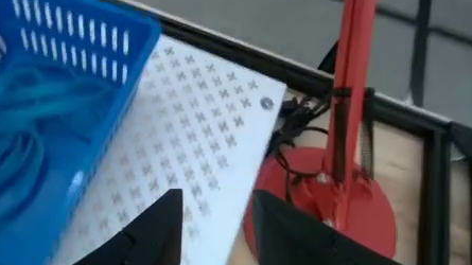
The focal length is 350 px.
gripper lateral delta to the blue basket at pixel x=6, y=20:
Left by 12.4 cm.
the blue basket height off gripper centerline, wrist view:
Up by 5.2 cm.
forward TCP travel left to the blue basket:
13.5 cm.
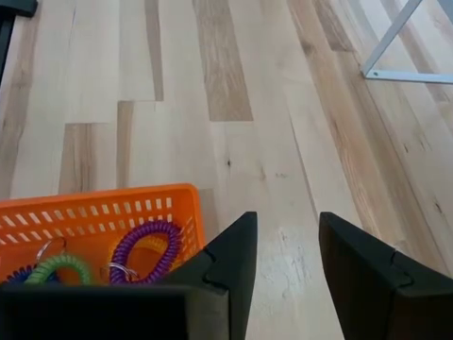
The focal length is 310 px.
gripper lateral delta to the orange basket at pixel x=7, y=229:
Left by 17.6 cm.
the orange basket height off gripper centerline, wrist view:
Down by 5.0 cm.
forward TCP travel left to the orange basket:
7.7 cm.
